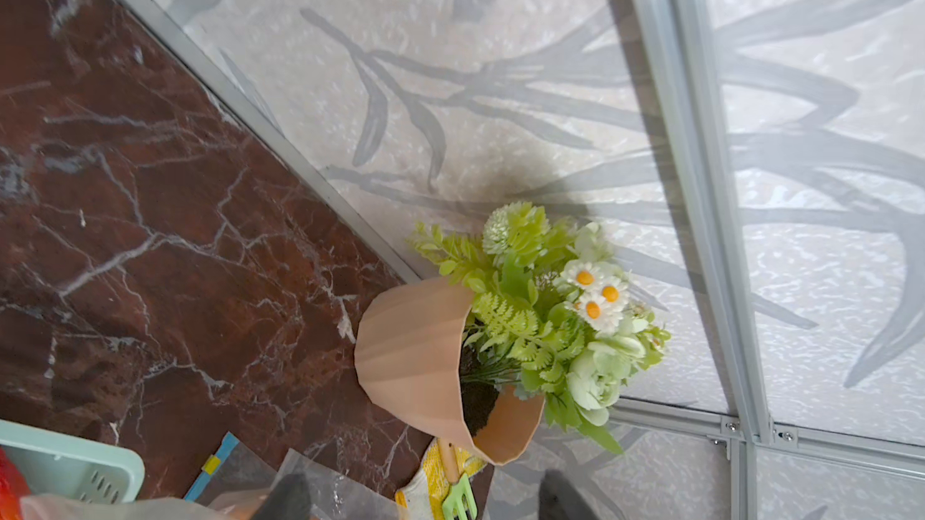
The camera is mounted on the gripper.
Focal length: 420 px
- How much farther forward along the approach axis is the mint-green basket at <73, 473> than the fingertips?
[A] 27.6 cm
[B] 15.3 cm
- [B]
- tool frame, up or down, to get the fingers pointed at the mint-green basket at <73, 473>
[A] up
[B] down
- [B]
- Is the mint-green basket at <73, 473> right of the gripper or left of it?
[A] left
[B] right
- [A]
